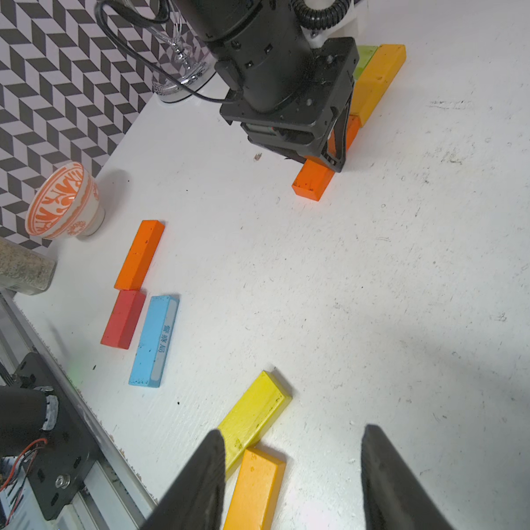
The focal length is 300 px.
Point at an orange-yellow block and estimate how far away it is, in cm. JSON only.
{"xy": [136, 263], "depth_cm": 34.6}
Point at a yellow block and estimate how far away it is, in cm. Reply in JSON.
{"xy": [260, 473], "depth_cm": 20.4}
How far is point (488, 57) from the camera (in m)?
0.271
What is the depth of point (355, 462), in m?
0.193
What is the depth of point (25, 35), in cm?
44.5
